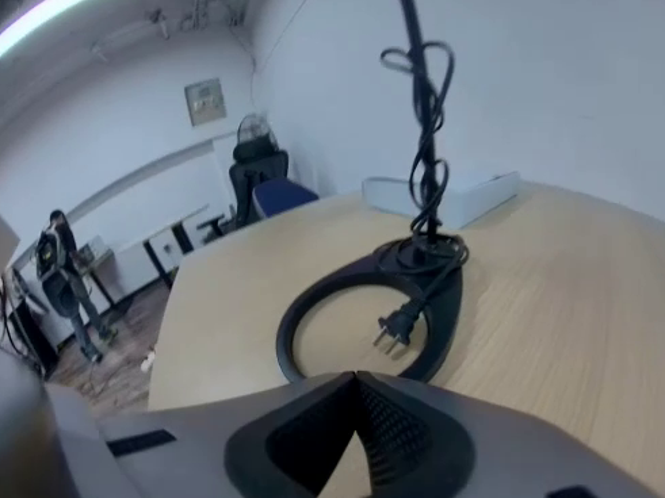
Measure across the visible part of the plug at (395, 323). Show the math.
True size ≈ 2.5 cm
Endpoints: (381, 318), (411, 329)
Size in pixels = √((411 − 381)² + (329 − 318)²) = 32 px
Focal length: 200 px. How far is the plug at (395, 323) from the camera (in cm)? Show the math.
Depth = focal length × true size / size in pixels = 200 × 2.5 / 32 = 15.6 cm
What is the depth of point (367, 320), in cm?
18.0
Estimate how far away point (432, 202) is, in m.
0.176
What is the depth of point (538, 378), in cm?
10.4
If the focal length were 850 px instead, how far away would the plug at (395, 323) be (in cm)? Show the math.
Depth = focal length × true size / size in pixels = 850 × 2.5 / 32 = 66.4 cm
